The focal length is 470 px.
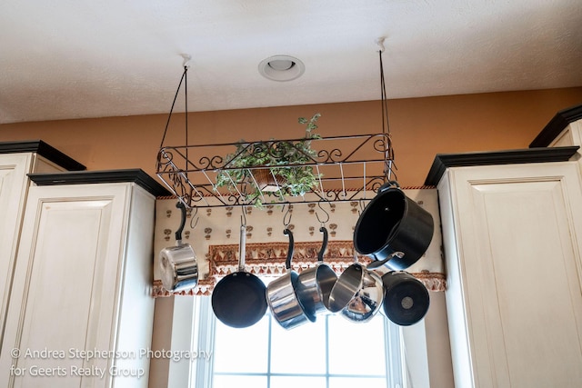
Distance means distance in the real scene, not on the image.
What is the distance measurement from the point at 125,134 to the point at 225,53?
78cm

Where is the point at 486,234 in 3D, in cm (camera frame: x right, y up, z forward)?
(69, -14, 166)

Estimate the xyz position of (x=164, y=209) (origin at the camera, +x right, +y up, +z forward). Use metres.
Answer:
(-0.58, -0.07, 2.14)

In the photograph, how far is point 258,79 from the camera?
82.2 inches

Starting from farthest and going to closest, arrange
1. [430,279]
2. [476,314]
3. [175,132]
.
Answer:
[175,132] → [430,279] → [476,314]

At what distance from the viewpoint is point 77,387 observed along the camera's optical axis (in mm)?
1692

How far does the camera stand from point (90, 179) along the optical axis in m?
1.93

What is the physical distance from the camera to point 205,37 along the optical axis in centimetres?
181

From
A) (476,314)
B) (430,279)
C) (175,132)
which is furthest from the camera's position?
(175,132)

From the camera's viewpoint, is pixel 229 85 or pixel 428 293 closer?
pixel 428 293

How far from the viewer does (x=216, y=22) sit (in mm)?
1727

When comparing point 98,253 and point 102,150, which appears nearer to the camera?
point 98,253

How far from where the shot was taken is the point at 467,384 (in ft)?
5.29

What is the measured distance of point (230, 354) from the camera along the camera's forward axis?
218cm

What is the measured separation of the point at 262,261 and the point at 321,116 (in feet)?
2.47

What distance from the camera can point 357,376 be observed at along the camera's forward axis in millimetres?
2070

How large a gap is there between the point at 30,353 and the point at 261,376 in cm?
94

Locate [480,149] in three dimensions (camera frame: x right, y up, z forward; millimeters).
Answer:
(851, 200, 2117)

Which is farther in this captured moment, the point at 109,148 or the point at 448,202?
the point at 109,148

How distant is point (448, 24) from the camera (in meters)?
1.73

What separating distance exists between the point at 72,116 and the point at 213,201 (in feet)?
3.01

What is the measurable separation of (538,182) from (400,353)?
35.8 inches

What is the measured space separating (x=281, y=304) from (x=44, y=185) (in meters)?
1.11
